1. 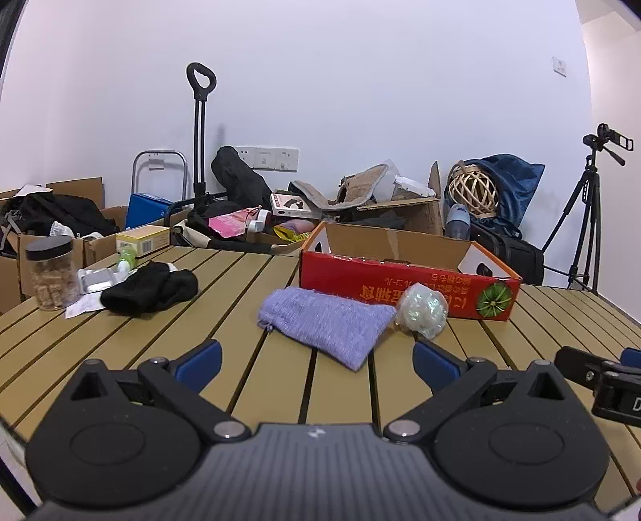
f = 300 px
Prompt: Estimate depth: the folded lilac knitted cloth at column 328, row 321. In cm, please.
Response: 32.0cm

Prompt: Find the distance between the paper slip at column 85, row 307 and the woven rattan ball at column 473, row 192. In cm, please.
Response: 110.5cm

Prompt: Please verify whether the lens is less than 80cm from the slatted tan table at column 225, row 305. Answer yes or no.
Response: Yes

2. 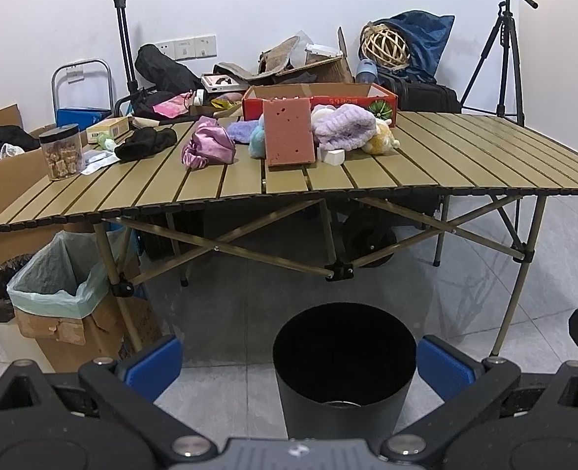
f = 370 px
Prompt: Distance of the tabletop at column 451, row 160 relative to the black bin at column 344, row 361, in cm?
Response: 41.3cm

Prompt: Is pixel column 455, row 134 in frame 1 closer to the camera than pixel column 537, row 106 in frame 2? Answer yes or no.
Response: Yes

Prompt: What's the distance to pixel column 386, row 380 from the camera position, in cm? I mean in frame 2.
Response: 60.8cm

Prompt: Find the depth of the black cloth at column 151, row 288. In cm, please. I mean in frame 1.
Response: 34.6cm

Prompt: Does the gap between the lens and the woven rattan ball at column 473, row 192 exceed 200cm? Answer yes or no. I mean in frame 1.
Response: No

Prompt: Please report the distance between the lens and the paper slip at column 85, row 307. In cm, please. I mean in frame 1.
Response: 32.9cm

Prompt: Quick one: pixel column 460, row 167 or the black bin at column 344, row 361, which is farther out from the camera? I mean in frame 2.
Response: The black bin at column 344, row 361

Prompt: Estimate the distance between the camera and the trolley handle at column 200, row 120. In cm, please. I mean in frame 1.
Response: 87.2cm

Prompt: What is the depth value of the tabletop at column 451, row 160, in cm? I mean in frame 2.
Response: 58.1cm

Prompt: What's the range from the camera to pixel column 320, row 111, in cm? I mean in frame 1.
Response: 104.3cm

